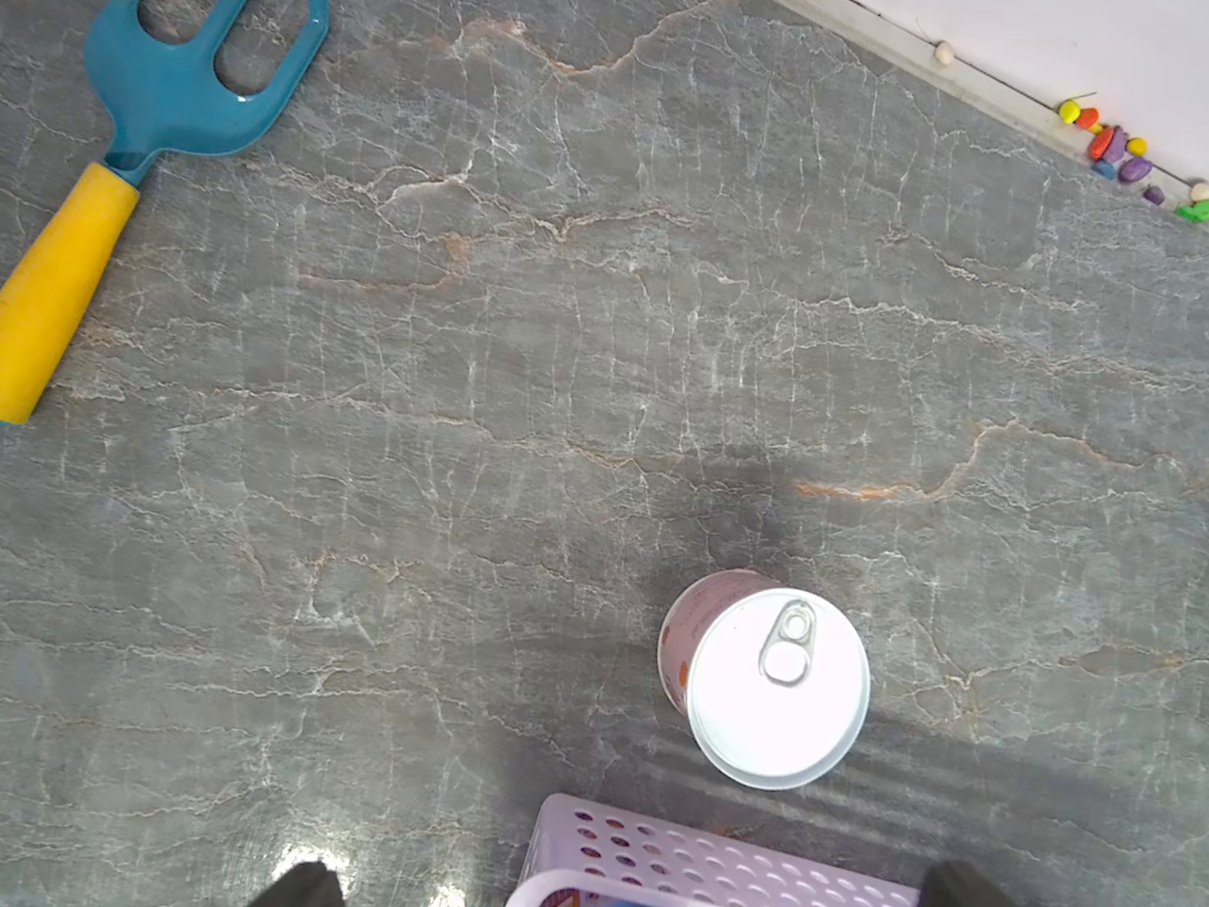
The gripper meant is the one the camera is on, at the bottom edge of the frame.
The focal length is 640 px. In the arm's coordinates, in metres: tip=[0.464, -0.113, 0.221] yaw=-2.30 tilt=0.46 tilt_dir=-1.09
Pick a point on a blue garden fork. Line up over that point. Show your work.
Blue garden fork: pixel (119, 176)
Going straight down, the gripper lands at: (544, 632)
Offset right in the image ≈ -0.168 m
Offset up in the image ≈ 0.179 m
Image right, in the arm's axes = (cos(yaw), sin(yaw)) = (cos(-2.30), sin(-2.30)) = (-0.666, -0.746)
Image up, in the arm's axes = (-sin(yaw), cos(yaw)) = (0.746, -0.666)
Move = offset right · image right + offset up · image up = -0.168 · (-0.666, -0.746) + 0.179 · (0.746, -0.666) = (0.245, 0.006) m
Goal = tip + move = (0.464, -0.113) + (0.245, 0.006) = (0.709, -0.107) m
Distance to move = √(0.245² + 0.006²) = 0.245 m
Already lined up (within 0.02 m)? 0.245 ≥ 0.02, so no
